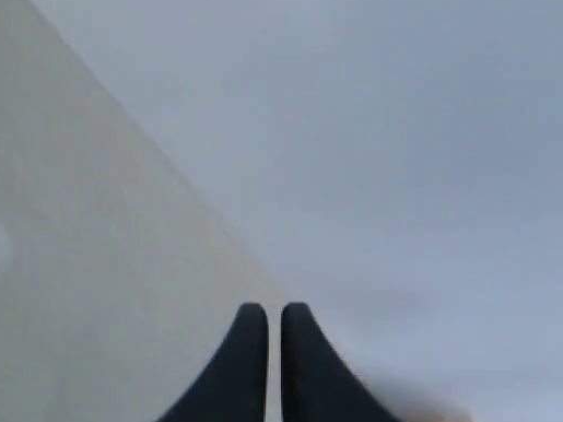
farther from camera: point 165,42 or point 389,355? Answer in a sentence. Measured from the camera, the farther of point 165,42 and point 389,355 is point 389,355.
distance camera point 209,393
Answer in a sentence. In camera coordinates, point 209,393 has a depth of 3.2 inches.
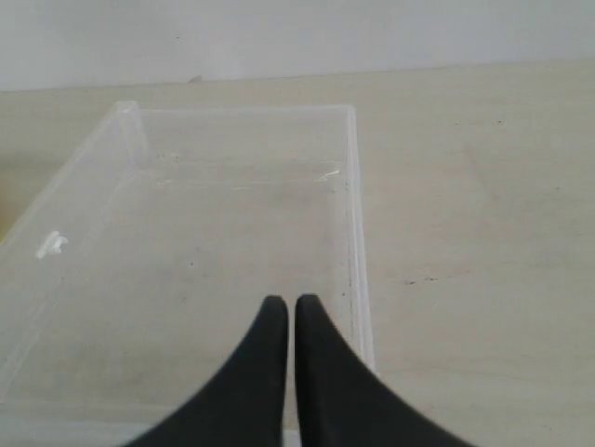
farther from camera: point 362,189 or point 16,385? Answer in a sentence. Measured from the camera, the farther of point 362,189 and point 16,385 is point 362,189.
distance camera point 254,297
Answer in a sentence. In camera coordinates, point 254,297 has a depth of 13.3 inches.
